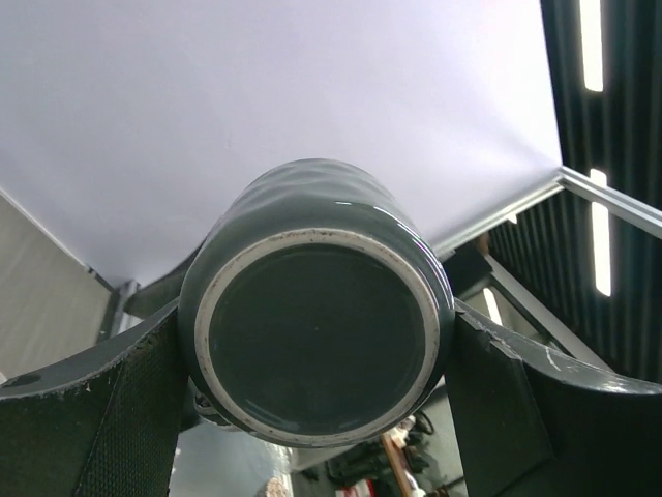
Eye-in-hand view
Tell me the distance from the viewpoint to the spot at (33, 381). 7.1 cm.
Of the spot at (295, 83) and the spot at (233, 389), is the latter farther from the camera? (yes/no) no
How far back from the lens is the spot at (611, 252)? Its depth is about 307.8 cm.
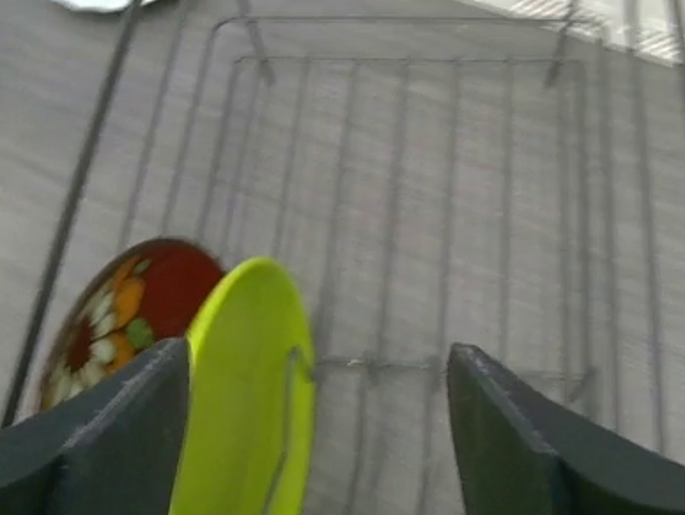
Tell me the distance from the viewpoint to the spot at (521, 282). 37.1 cm.
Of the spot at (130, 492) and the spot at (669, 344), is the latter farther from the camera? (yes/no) yes
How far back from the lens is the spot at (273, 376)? Its depth is about 29.0 cm.
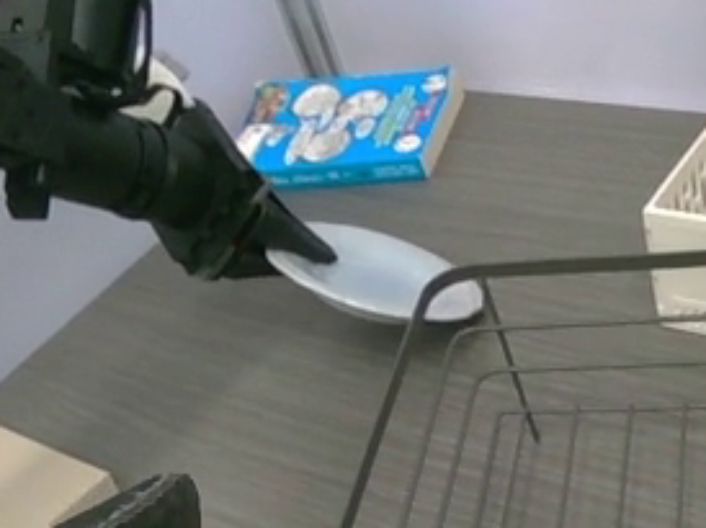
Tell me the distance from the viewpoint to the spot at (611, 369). 59.3 cm.
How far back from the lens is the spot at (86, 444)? Its depth is about 70.1 cm.
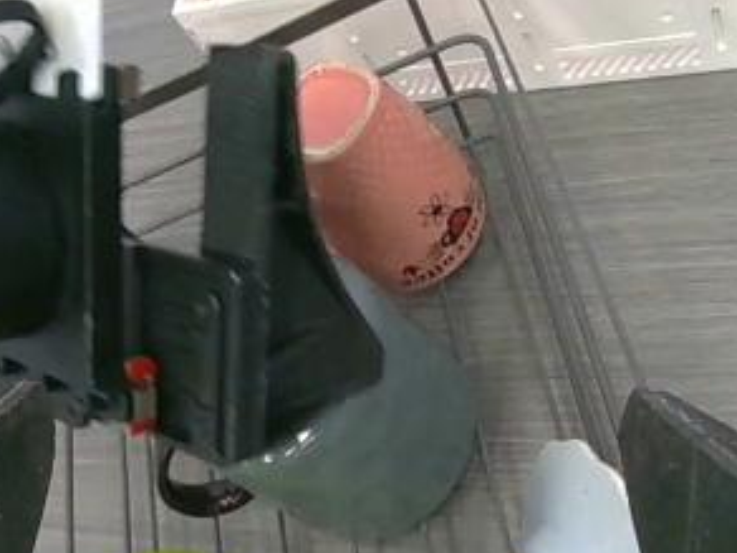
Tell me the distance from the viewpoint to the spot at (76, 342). 23.7 cm.
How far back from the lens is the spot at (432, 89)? Its depth is about 48.9 cm.
